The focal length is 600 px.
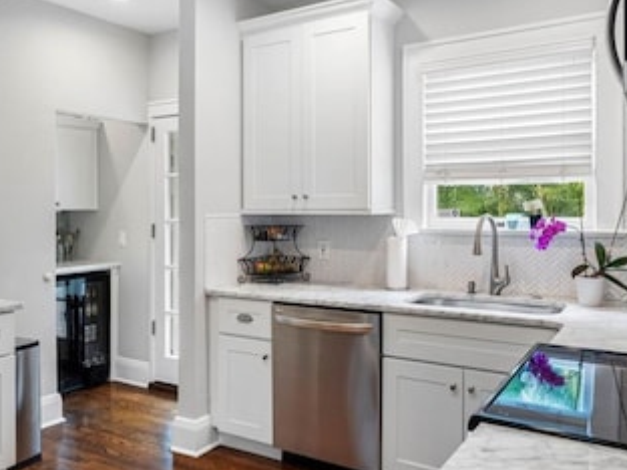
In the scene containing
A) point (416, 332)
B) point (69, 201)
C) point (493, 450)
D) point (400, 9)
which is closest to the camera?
point (493, 450)

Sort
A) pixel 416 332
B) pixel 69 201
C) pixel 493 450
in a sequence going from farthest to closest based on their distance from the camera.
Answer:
pixel 69 201
pixel 416 332
pixel 493 450

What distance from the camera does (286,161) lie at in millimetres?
3489

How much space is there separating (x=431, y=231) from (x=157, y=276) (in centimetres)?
230

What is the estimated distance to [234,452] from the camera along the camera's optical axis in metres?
3.42

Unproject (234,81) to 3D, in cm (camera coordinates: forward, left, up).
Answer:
(359, 48, 94)

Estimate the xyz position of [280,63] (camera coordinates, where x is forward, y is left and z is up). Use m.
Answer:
(3.46, 0.20, 1.01)

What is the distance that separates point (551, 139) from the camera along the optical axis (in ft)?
10.0

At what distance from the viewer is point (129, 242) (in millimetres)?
4793

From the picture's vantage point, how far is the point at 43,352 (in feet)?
12.7

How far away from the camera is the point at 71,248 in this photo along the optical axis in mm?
5033

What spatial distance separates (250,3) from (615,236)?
248 cm

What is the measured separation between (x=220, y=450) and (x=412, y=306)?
1.44 metres

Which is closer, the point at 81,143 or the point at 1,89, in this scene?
the point at 1,89

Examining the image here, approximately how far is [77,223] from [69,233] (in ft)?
0.34

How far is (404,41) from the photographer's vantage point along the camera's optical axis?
3392mm

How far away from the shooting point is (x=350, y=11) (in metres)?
3.20

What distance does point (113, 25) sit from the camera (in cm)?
430

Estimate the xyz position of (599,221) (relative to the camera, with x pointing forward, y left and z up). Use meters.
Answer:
(2.96, -1.39, 0.07)

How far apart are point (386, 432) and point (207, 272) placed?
1.31 m

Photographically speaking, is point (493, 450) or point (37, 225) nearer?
point (493, 450)

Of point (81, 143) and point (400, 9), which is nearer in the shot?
point (400, 9)

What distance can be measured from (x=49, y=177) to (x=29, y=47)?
0.84 meters
